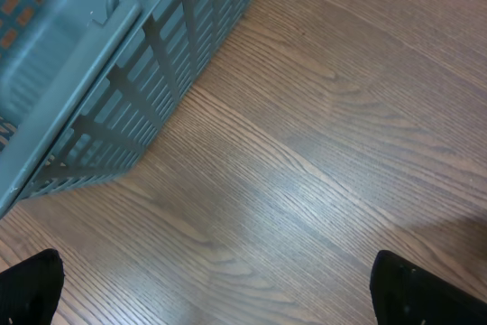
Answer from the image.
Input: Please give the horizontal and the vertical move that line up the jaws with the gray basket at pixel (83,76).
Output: left 61 millimetres / up 48 millimetres
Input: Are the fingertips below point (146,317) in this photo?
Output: no
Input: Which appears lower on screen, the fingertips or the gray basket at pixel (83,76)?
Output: the fingertips
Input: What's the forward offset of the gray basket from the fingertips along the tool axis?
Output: 72 millimetres
